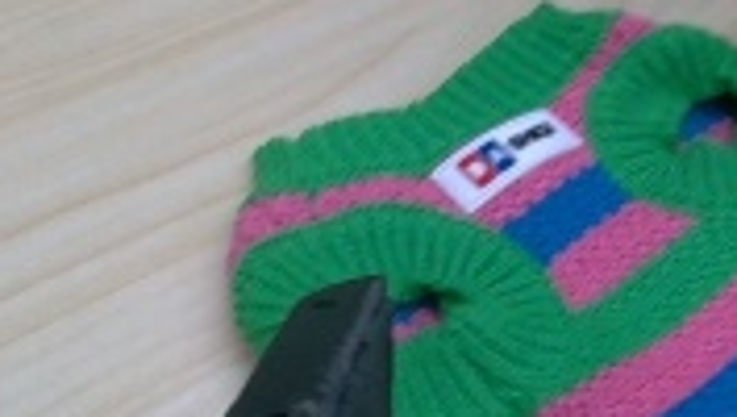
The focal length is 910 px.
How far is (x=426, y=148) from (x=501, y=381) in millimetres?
68

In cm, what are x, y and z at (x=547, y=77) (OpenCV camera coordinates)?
(4.7, -3.4, 23.7)

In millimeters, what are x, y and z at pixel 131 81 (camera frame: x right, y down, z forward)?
(-57, -31, 239)

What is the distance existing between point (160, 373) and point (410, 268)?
5.3 centimetres

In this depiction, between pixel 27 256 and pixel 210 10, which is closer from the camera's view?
pixel 27 256

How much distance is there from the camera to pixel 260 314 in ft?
0.587

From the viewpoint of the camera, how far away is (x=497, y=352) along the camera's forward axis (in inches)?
6.81

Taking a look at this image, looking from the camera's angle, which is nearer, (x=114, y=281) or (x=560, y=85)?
(x=114, y=281)

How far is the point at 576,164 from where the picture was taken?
0.215 m

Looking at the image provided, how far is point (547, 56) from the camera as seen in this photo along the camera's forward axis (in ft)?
0.790

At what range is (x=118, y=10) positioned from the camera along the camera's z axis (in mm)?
258

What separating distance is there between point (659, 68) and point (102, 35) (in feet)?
0.479

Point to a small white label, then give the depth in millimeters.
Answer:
(510, 164), 209 millimeters

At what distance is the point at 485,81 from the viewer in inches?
9.16

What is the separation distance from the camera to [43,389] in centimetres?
17.8

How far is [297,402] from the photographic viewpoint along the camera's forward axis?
76 millimetres

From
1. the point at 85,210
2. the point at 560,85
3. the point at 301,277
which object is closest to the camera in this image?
the point at 301,277

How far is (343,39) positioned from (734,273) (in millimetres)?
123
